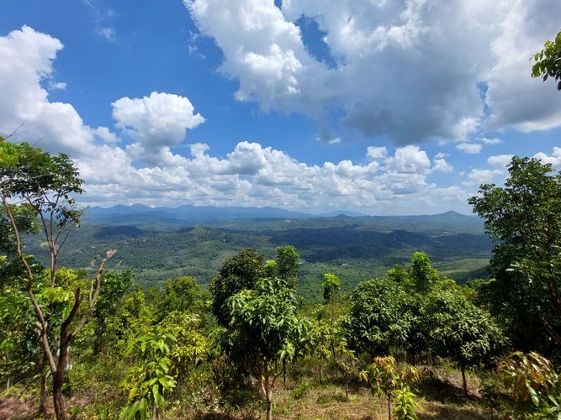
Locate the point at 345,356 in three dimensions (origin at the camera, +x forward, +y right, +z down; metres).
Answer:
(17.87, 4.44, 10.00)

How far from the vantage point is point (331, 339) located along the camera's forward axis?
45.6 feet

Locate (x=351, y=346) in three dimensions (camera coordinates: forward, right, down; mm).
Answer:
(13374, 3665, 6974)

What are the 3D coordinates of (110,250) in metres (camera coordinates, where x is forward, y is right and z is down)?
(3.85, -2.44, 0.59)

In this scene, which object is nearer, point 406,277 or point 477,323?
point 477,323

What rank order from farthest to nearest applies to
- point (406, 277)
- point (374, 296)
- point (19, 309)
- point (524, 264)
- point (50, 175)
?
point (406, 277) → point (374, 296) → point (50, 175) → point (524, 264) → point (19, 309)

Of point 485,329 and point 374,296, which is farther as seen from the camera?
point 374,296

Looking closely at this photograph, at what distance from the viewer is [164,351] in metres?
5.11

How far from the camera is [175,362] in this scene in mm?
8131

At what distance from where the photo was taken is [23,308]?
4771 millimetres

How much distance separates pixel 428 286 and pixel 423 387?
20003mm

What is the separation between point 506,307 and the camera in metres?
8.90

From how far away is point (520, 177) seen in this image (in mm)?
8569

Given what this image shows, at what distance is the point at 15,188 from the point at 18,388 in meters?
8.96

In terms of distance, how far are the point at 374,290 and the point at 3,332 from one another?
14.4 meters

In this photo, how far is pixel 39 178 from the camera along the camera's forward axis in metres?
8.44

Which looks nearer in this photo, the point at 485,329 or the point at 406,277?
the point at 485,329

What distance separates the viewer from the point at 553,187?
26.9ft

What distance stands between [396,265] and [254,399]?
30.2 m

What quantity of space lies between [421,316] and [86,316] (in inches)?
662

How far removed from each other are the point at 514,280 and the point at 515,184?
3222mm

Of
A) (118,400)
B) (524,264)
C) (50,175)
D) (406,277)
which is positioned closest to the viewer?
(524,264)

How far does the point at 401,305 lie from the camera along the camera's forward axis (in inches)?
636
